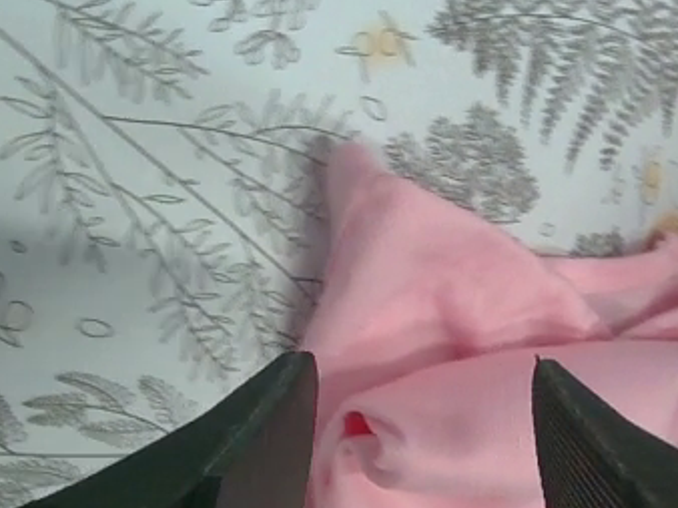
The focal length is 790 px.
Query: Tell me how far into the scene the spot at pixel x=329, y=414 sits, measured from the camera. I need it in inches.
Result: About 8.1 inches from the camera.
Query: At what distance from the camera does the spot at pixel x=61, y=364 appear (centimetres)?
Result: The camera is 17.1 centimetres from the spot at pixel x=61, y=364.
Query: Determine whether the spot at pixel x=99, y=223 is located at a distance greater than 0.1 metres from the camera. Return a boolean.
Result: true
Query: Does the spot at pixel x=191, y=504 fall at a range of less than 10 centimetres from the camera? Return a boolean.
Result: true
